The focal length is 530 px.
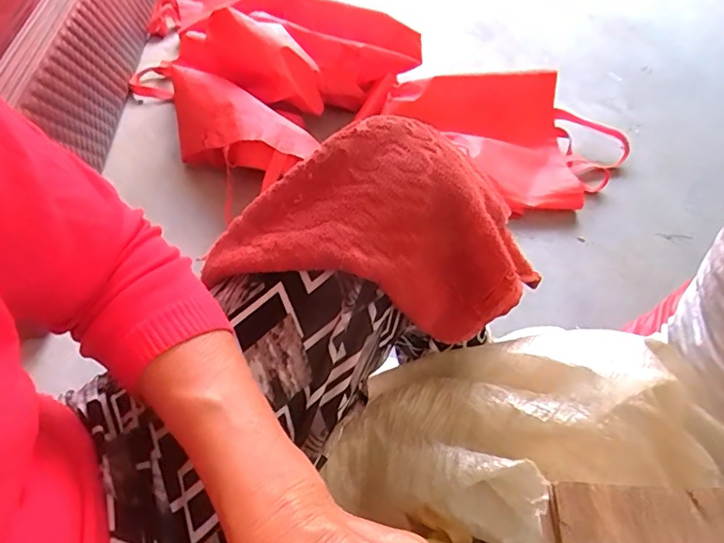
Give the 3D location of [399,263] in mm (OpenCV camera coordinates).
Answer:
(25, -6, 369)

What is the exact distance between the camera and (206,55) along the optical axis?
113.4cm

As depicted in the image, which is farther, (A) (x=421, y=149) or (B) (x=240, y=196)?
(B) (x=240, y=196)

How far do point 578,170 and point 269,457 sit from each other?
3.499ft

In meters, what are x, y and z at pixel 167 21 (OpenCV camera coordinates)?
(-0.545, -0.701, 1.506)

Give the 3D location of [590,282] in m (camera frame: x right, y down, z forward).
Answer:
(0.405, 0.021, 0.959)

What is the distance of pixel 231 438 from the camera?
264mm

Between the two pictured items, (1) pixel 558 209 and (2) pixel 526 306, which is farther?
(1) pixel 558 209

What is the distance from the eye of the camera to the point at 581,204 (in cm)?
106.2

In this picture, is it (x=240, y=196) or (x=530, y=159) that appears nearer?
(x=240, y=196)

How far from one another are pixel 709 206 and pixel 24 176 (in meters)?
1.240

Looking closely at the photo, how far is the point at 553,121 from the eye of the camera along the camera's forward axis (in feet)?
3.877

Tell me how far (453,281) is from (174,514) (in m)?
0.244

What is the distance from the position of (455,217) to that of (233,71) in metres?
0.875

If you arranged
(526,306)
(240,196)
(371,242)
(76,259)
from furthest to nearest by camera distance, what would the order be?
(240,196), (526,306), (371,242), (76,259)

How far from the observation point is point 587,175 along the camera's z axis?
45.05 inches

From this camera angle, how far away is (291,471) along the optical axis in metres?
0.264

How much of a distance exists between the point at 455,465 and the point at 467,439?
0.195 feet

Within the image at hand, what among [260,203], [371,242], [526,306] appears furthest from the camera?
[526,306]

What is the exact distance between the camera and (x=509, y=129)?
121.6 cm

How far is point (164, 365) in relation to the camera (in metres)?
0.284

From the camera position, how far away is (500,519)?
1.421 ft

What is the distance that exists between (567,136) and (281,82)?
0.622 m
